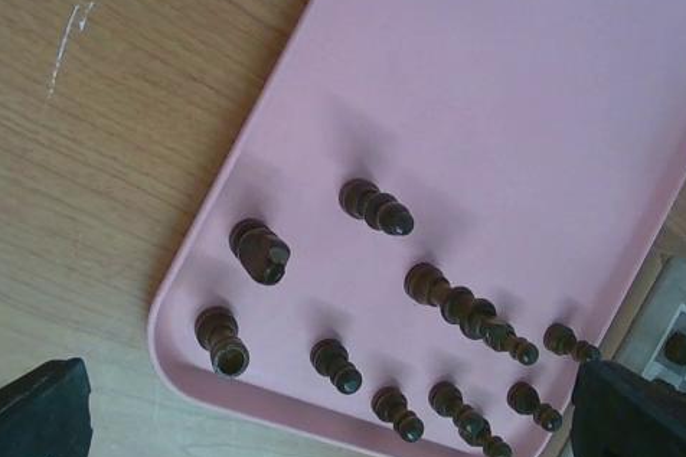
(1) If the jaws kept going straight ahead, would they pass within 1.5 cm of the dark pawn seen at (372, 206)? Yes or no?
Solution: No.
(2) Measure how far the pink tray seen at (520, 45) is from the gripper's fingertips.
Solution: About 20.7 cm.
